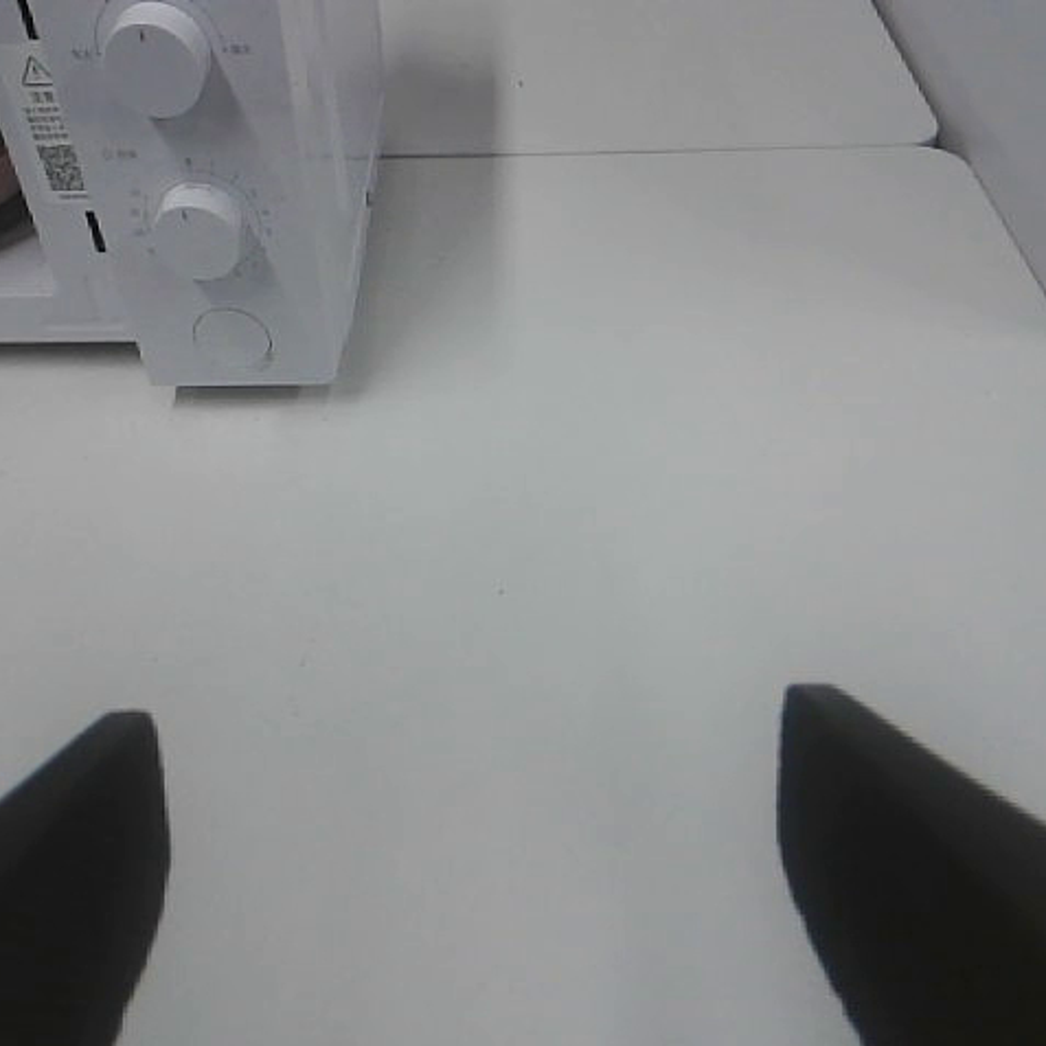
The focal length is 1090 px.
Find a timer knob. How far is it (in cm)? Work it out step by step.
Position in the image: (200, 224)
Endpoints: (200, 185), (200, 279)
Apparent span = 279 − 185 = 94 px
Real span ≈ 3.9 cm
Depth = focal length × real span / apparent span = 1090 × 3.9 / 94 = 45.2 cm
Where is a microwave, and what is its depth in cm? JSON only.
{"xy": [152, 185], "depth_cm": 45.0}
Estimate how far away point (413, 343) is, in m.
0.568
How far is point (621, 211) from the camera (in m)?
0.647
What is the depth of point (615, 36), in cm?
80.2
